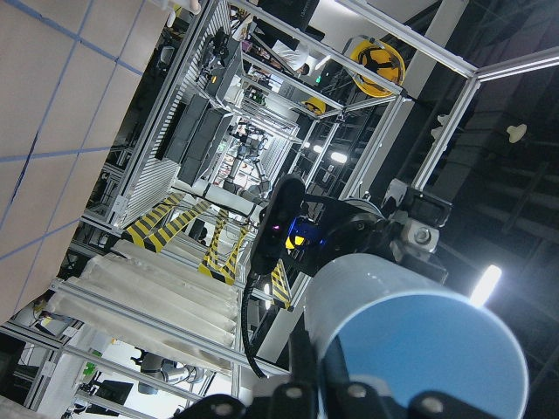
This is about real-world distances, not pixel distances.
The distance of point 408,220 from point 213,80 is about 2.2 meters.
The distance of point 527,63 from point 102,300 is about 1.6 meters.
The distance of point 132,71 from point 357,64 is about 1.0 meters.
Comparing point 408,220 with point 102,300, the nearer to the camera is point 408,220.
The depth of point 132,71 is 1.1 meters.
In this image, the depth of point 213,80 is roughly 2.2 meters.
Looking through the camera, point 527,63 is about 1.3 meters away.
